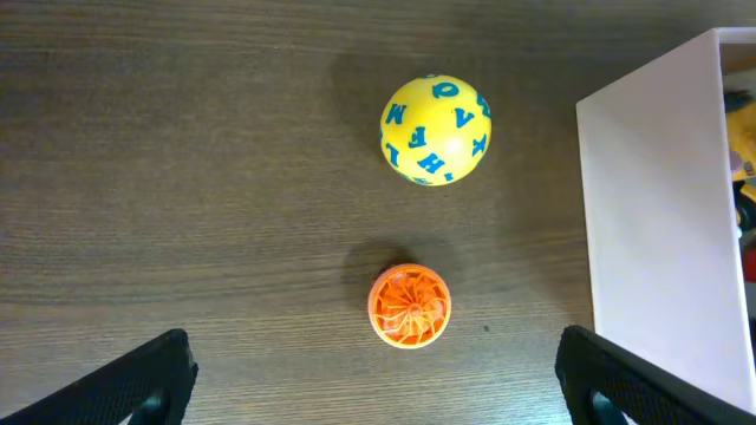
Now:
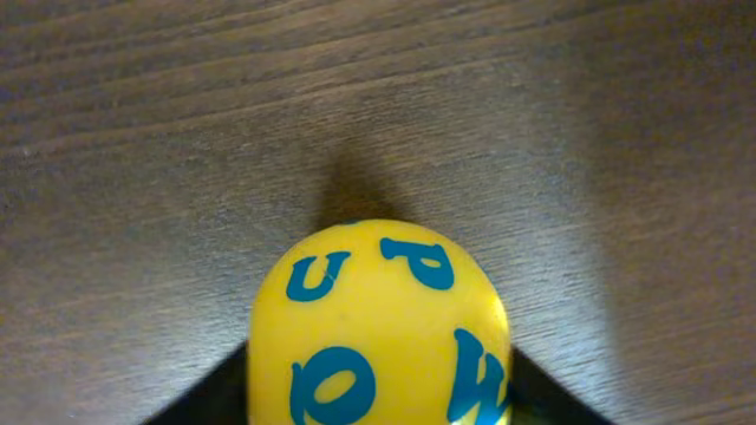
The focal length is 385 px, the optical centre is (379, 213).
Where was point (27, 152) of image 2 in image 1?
[275, 47]
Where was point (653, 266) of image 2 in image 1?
[537, 154]
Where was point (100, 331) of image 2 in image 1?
[274, 135]
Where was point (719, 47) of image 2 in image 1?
[556, 70]
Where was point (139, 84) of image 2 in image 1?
[335, 32]
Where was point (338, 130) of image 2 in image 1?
[411, 67]
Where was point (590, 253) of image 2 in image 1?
[510, 142]
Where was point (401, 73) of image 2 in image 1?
[439, 52]
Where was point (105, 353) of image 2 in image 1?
[271, 148]
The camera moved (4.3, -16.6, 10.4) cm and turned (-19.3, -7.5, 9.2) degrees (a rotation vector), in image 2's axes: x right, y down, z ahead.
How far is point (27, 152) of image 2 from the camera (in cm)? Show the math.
Same point in image 1: (275, 47)
Lens distortion: small
Corrected for the turn = (275, 47) rotated by (19.3, 7.5, -9.2) degrees = (269, -109)
Disparity in y = -109 - 152 = -261 px
Pixels from centre = -109 - 213 = -322 px
Depth = (focal length × move down - pixels from centre × move ahead) / disparity = (385 × (-16.6) - (-322) × 10.4) / (-261) = (-6391 - (-3348.8)) / (-261) = -3042.2 / (-261) = 11.7 cm
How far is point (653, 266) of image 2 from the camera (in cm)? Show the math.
Same point in image 1: (537, 154)
Lens distortion: small
Corrected for the turn = (537, 154) rotated by (19.3, 7.5, -9.2) degrees = (601, -38)
Disparity in y = -38 - 266 = -304 px
Pixels from centre = -38 - 213 = -251 px
Depth = (focal length × move down - pixels from centre × move ahead) / disparity = (385 × (-16.6) - (-251) × 10.4) / (-304) = (-6391 - (-2610.4)) / (-304) = -3780.6 / (-304) = 12.4 cm
